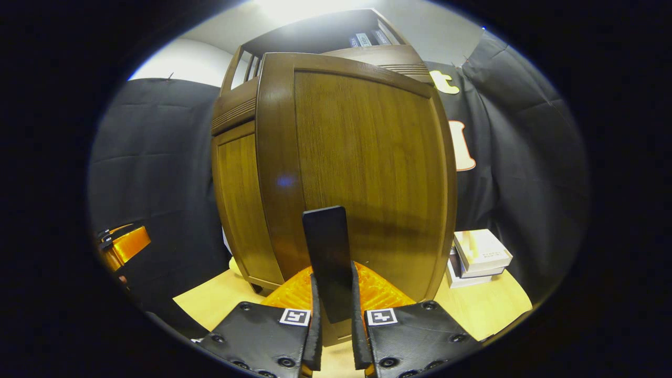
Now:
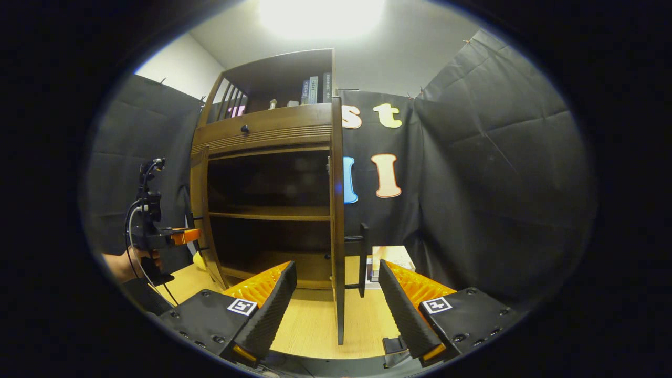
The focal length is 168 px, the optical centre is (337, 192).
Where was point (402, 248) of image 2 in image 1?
[487, 231]
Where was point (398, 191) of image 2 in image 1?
[472, 163]
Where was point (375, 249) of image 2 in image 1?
[458, 235]
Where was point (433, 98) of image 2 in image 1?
[484, 65]
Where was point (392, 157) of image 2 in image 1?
[461, 125]
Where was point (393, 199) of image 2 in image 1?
[468, 173]
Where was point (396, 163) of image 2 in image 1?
[465, 131]
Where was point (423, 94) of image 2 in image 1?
[471, 62]
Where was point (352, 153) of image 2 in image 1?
hidden
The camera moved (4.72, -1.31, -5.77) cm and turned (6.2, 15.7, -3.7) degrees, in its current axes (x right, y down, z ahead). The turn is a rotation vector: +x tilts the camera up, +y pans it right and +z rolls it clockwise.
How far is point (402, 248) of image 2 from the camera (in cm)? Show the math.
In image 1: (487, 231)
Lens distortion: too large to triangulate
Depth by eye ≈ 25.9 cm
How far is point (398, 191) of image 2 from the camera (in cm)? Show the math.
In image 1: (472, 163)
Lens distortion: too large to triangulate
Depth by eye ≈ 37.7 cm
